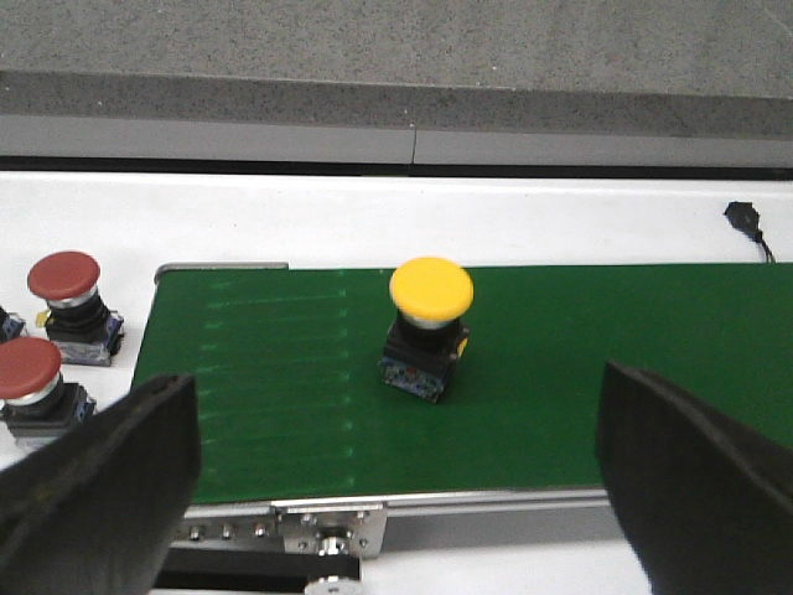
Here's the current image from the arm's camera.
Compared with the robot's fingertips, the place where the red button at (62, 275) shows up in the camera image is higher.
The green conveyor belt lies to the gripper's left.
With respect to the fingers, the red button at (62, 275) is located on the left.
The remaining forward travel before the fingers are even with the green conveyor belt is 0.210m.
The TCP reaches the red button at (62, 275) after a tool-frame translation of 0.189m left, 0.054m down and 0.237m forward.
